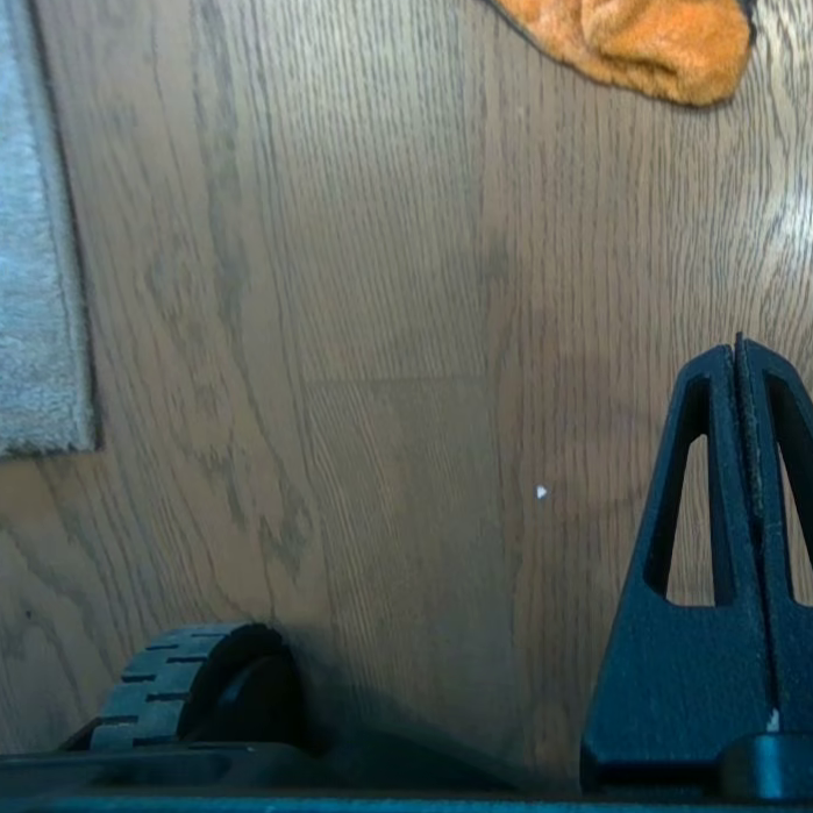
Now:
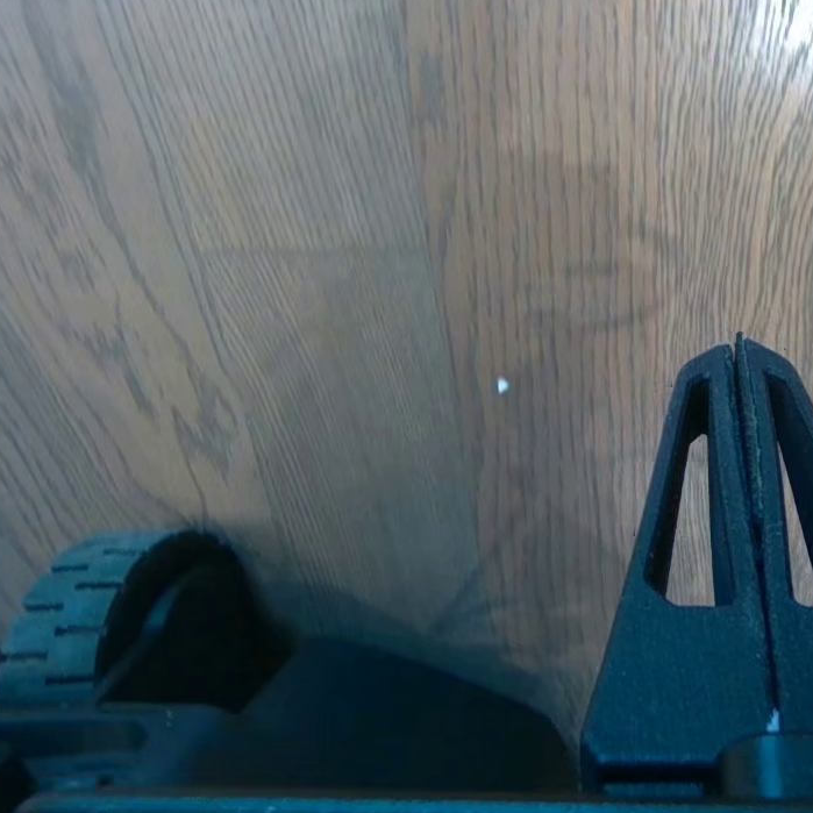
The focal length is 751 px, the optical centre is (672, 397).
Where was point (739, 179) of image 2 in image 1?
[733, 318]
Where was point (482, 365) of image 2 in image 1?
[524, 475]
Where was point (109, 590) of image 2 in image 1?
[196, 663]
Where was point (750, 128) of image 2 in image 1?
[740, 278]
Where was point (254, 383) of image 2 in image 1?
[332, 493]
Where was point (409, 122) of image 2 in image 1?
[479, 280]
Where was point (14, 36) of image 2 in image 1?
[198, 227]
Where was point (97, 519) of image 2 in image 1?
[176, 623]
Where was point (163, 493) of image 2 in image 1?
[239, 596]
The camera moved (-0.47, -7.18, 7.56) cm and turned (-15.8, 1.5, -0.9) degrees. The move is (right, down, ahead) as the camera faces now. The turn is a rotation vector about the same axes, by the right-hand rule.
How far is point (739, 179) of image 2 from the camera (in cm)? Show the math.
Same point in image 1: (733, 318)
Lens distortion: small
Corrected for the turn = (733, 318) rotated by (15.8, -1.5, 0.9) degrees = (720, 98)
Parallax in y = 98 - 179 = -81 px
Pixels from centre = 98 - 397 = -299 px
Depth = (focal length * move down - pixels from centre * move ahead) / parallax = (751 * (-7.18) - (-299) * 7.56) / (-81) = (-5392.18 - (-2260.44)) / (-81) = -3131.74 / (-81) = 38.7 cm
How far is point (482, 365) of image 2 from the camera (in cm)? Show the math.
Same point in image 1: (524, 475)
Lens distortion: small
Corrected for the turn = (524, 475) rotated by (15.8, -1.5, 0.9) degrees = (502, 264)
Parallax in y = 264 - 365 = -101 px
Pixels from centre = 264 - 397 = -133 px
Depth = (focal length * move down - pixels from centre * move ahead) / parallax = (751 * (-7.18) - (-133) * 7.56) / (-101) = (-5392.18 - (-1005.48)) / (-101) = -4386.7 / (-101) = 43.4 cm
